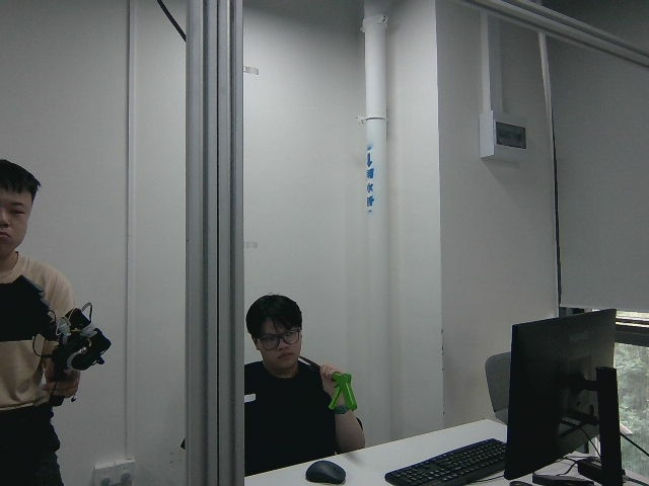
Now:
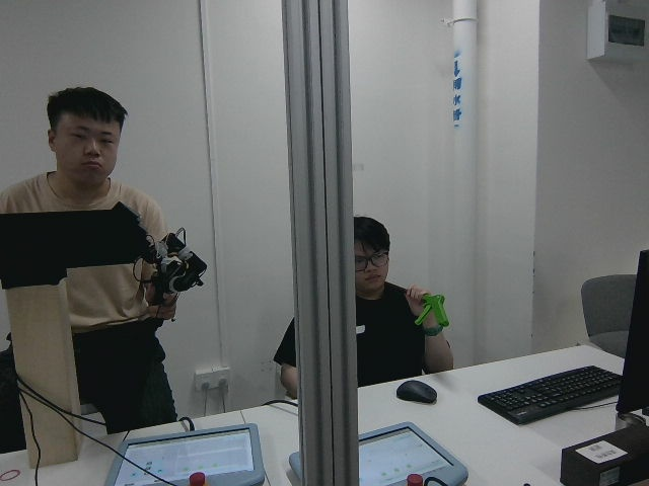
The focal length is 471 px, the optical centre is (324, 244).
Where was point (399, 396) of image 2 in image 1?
[308, 478]
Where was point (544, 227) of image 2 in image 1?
[450, 306]
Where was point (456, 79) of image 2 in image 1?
[369, 169]
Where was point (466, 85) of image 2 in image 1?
[378, 175]
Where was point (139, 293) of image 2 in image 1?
[37, 374]
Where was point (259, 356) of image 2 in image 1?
[168, 446]
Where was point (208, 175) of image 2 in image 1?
[124, 251]
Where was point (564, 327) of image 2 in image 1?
[473, 403]
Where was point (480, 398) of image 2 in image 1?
[387, 476]
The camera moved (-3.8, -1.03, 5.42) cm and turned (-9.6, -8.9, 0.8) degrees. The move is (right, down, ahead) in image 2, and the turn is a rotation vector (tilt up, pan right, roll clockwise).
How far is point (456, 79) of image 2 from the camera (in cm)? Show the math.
Same point in image 1: (369, 169)
Lens distortion: small
With the camera's turn undone = (369, 169) rotated by (9.6, 8.9, -0.8) degrees = (447, 80)
Shift in x = 447 − 456 = -9 px, too small to triangulate
Depth ≈ 245.8 cm
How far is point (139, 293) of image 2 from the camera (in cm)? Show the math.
Same point in image 1: (37, 374)
Lens distortion: small
With the camera's turn undone = (37, 374) rotated by (9.6, 8.9, -0.8) degrees = (137, 289)
Shift in y = 289 − 293 = -4 px, too small to triangulate
Depth ≈ 146.7 cm
